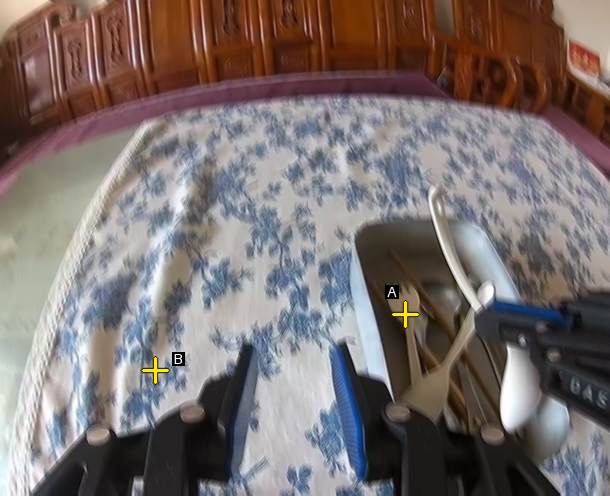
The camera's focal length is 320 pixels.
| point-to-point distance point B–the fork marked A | 0.202 m |
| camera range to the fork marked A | 0.225 m |
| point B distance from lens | 0.222 m |
